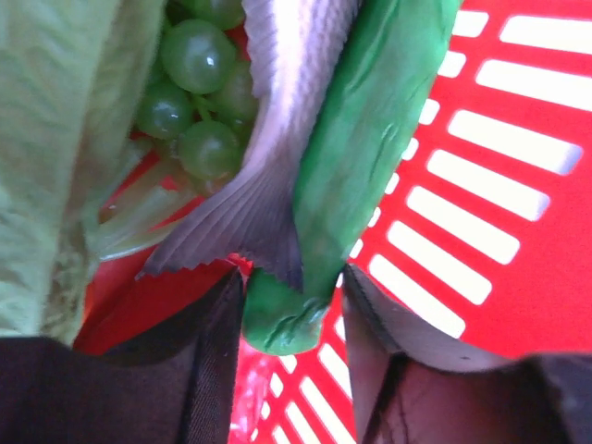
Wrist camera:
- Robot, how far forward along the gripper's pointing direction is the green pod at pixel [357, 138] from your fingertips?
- 0.008 meters
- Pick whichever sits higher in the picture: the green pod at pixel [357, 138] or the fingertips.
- the green pod at pixel [357, 138]
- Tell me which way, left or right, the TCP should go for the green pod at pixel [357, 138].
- right
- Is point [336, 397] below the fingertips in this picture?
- yes
